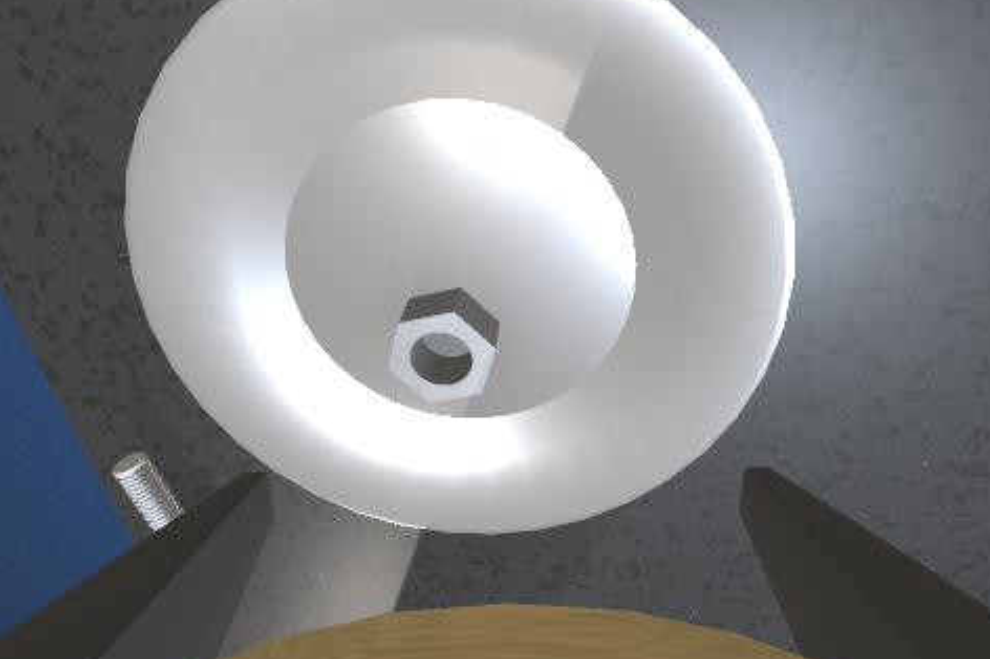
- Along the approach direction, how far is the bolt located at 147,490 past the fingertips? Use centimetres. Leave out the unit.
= 15.5
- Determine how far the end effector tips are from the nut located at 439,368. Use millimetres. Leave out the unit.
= 142
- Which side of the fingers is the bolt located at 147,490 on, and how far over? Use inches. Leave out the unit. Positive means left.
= 6.8
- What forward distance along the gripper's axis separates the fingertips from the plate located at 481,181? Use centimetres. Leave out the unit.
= 12.9
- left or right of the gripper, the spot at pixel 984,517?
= right
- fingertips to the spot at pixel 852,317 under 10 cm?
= no
